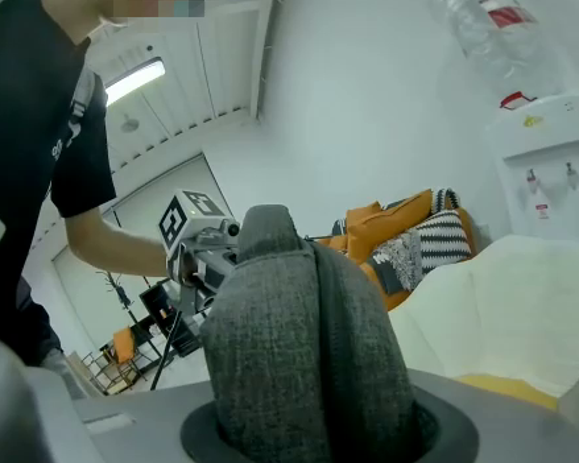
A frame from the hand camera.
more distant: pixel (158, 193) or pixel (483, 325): pixel (158, 193)
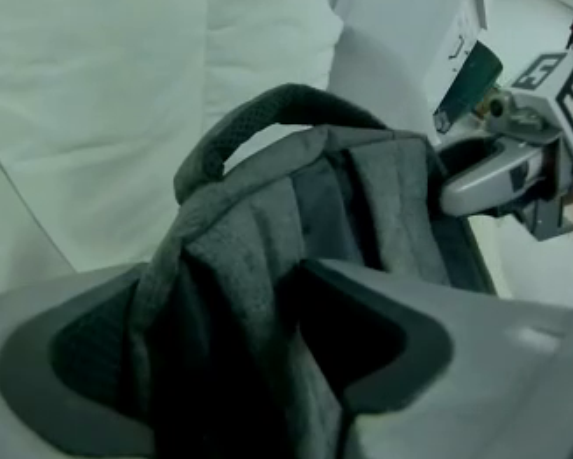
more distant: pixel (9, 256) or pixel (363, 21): pixel (363, 21)
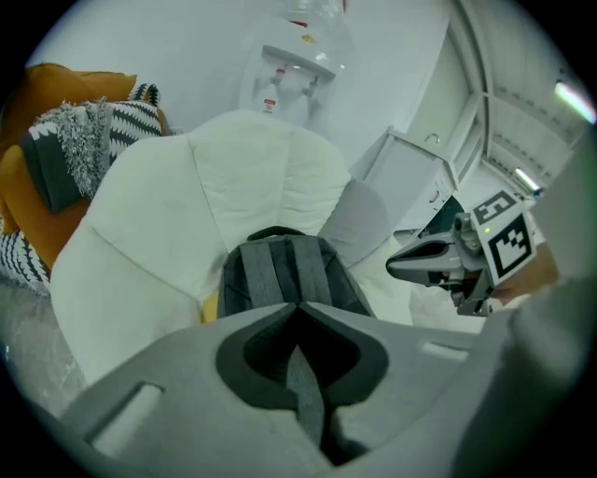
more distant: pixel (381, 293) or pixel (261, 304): pixel (381, 293)
